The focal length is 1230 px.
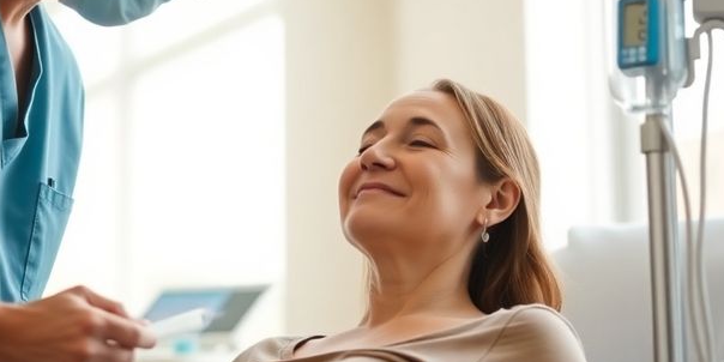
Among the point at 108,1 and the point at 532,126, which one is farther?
the point at 532,126

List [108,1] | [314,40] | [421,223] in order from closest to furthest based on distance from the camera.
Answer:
1. [108,1]
2. [421,223]
3. [314,40]

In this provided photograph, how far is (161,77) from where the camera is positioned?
3369 millimetres

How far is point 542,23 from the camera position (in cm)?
305

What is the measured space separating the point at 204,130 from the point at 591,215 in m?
1.08

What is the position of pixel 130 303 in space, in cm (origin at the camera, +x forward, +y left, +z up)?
(327, 62, -33)

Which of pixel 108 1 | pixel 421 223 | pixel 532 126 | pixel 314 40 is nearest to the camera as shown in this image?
pixel 108 1

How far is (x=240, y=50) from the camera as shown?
347 centimetres

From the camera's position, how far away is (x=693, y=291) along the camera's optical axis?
1.27m

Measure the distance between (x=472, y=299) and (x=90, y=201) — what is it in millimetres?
1663

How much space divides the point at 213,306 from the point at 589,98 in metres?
1.07

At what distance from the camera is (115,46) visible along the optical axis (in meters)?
3.32

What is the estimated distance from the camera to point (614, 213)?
3.06 meters

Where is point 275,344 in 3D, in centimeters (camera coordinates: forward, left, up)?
(181, 13, -24)

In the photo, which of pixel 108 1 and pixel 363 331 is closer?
pixel 108 1

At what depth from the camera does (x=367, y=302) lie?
1.92m

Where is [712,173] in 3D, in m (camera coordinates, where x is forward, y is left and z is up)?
(2.81, -0.80, 0.02)

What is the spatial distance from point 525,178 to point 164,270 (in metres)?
1.69

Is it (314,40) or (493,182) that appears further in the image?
(314,40)

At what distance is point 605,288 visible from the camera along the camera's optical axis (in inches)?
77.3

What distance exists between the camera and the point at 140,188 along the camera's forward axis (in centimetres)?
331

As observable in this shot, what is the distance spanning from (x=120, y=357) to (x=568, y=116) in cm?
223

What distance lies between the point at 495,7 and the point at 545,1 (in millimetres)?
129
